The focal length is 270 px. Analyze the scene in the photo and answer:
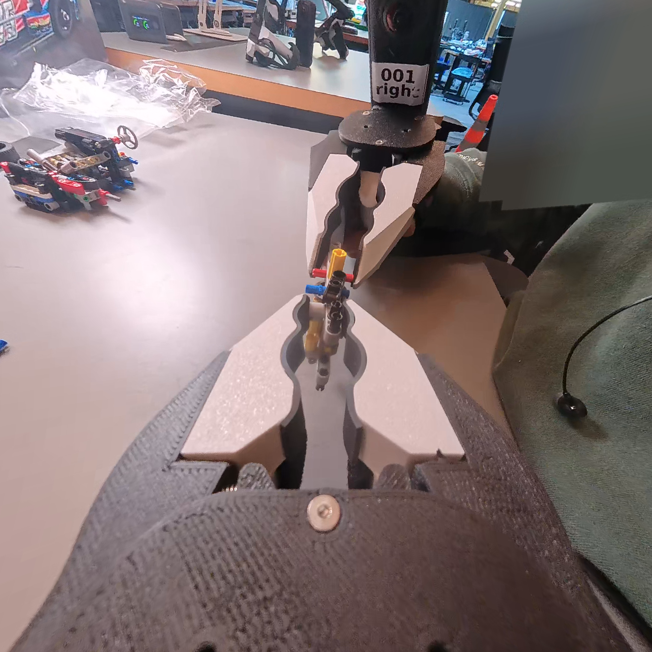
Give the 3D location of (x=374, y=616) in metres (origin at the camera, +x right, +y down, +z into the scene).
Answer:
(0.007, 0.042, 0.039)

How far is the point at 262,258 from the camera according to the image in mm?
274

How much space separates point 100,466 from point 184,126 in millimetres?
561

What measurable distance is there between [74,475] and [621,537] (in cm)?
26.6

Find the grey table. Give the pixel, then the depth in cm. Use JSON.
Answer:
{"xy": [176, 282], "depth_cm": 23.6}

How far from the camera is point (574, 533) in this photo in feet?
0.469

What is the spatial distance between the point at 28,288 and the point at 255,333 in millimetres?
227

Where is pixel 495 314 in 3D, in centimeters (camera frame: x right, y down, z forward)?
(16.8, -1.1, 27.0)

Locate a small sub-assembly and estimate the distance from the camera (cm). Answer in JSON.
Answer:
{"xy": [326, 317], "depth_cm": 13.2}

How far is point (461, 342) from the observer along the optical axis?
23.9 cm

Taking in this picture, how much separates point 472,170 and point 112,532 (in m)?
0.370

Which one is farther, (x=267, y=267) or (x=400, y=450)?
(x=267, y=267)

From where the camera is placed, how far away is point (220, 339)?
20.5 centimetres

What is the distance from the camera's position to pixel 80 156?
0.960 feet

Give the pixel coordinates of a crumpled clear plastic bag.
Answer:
[106, 91]

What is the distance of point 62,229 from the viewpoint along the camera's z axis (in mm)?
259

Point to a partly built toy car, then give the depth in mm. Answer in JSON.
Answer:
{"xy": [67, 173], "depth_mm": 273}

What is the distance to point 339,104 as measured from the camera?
533 mm

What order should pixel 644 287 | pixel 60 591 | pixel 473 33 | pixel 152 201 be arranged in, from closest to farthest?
pixel 60 591
pixel 644 287
pixel 152 201
pixel 473 33

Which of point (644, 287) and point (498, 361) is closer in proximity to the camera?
point (644, 287)

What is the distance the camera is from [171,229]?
11.22 inches
